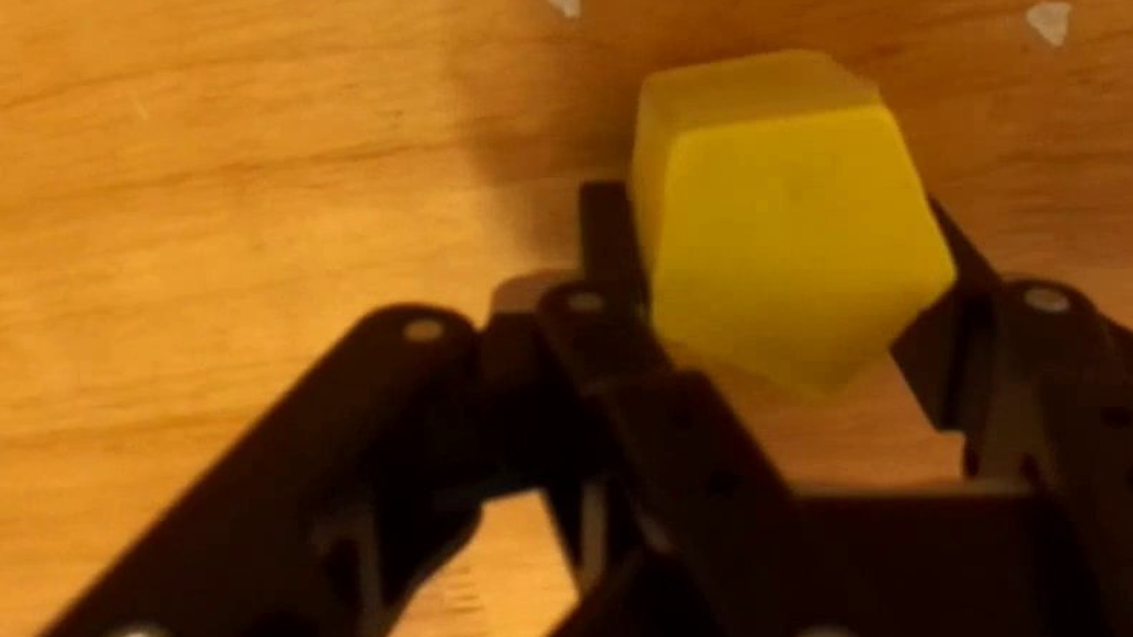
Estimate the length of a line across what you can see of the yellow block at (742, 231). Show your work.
Real size ≈ 3.7 cm
Endpoints: (640, 249), (927, 200)
Size in pixels = √((927 − 640)² + (249 − 200)²) = 291 px
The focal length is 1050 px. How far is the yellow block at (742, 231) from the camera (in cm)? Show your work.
Distance from the camera = focal length × real size / size in pixels = 1050 × 3.7 / 291 = 13.4 cm
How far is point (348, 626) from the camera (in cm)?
8.4
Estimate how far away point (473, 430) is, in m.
0.12
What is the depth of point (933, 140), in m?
0.17
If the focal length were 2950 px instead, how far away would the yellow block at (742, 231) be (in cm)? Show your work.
Distance from the camera = focal length × real size / size in pixels = 2950 × 3.7 / 291 = 37.5 cm
